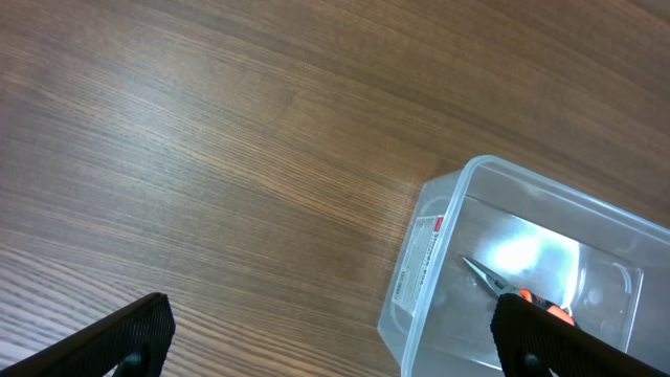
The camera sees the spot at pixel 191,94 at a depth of 31.3 centimetres.
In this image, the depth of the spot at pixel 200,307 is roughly 30.3 centimetres.
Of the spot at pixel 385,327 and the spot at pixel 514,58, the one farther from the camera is the spot at pixel 514,58.
